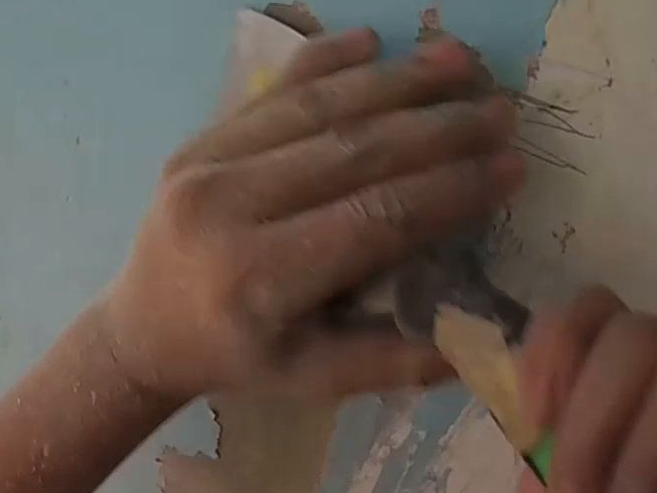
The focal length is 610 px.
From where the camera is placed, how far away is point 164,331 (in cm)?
19.7

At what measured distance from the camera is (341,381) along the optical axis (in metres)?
0.192

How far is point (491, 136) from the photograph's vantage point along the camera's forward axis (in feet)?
0.575

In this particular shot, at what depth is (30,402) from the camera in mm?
212

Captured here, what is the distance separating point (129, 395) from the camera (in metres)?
0.209
